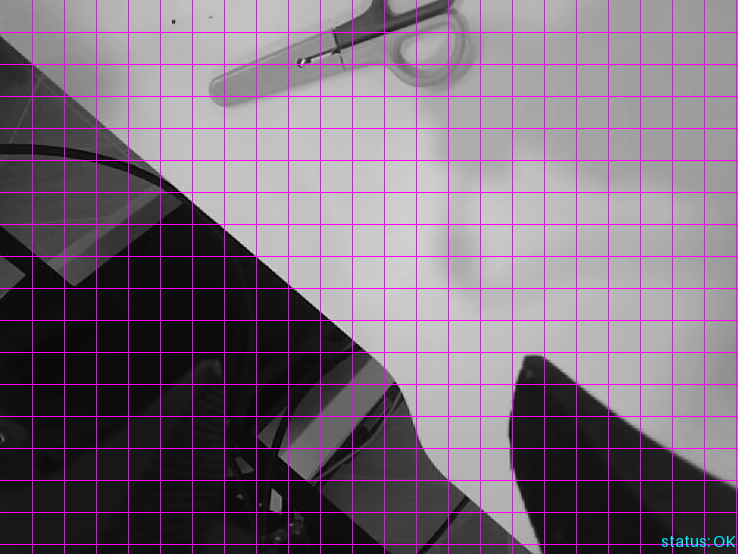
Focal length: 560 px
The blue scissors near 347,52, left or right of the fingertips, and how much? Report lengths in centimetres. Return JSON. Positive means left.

{"left_cm": 0.4}

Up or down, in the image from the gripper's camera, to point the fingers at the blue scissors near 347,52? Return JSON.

{"result": "up"}

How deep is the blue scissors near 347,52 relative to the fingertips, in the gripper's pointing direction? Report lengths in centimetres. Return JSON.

{"result_cm": 16.4}

